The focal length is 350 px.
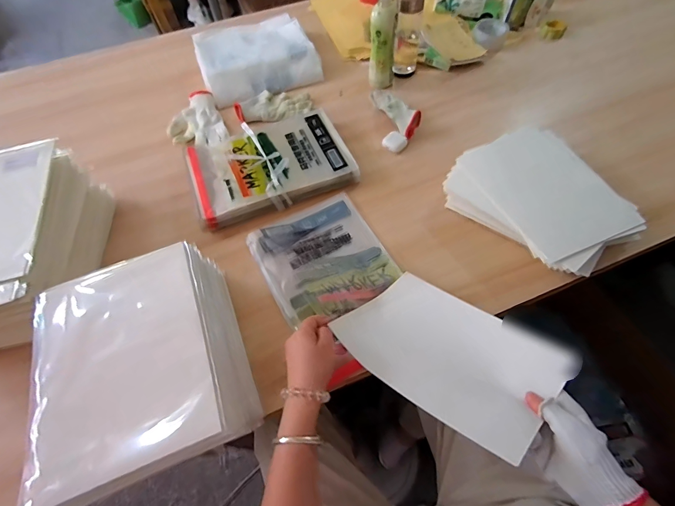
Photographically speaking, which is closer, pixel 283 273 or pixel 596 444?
pixel 596 444

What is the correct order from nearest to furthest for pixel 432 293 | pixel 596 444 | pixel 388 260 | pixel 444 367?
pixel 596 444, pixel 444 367, pixel 432 293, pixel 388 260

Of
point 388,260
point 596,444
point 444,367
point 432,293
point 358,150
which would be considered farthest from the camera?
point 358,150

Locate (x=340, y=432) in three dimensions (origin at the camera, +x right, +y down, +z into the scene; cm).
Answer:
(0.5, 33.9, 65.3)

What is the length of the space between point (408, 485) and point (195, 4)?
273.1 centimetres

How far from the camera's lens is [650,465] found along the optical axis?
0.824 m

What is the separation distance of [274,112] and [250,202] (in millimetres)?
308

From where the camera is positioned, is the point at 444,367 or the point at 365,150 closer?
the point at 444,367

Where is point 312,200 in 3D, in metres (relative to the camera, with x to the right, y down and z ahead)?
(-0.052, -0.110, 0.723)

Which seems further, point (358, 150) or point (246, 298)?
point (358, 150)

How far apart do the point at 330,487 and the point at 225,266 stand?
40.4 centimetres

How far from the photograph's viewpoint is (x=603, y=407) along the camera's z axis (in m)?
0.876

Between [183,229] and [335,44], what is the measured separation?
730 millimetres

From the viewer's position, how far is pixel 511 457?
342mm

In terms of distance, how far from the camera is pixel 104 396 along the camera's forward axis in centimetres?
42.5

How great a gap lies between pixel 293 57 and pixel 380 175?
0.442m

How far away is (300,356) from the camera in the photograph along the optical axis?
41.2 cm

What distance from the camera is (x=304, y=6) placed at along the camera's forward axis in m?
1.177

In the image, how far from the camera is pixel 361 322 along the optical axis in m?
0.504

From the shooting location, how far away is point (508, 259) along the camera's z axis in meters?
0.619

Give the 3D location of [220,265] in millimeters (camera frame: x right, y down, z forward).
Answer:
(-219, 23, 650)

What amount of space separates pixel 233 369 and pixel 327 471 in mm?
231

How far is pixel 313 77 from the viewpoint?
92.1cm
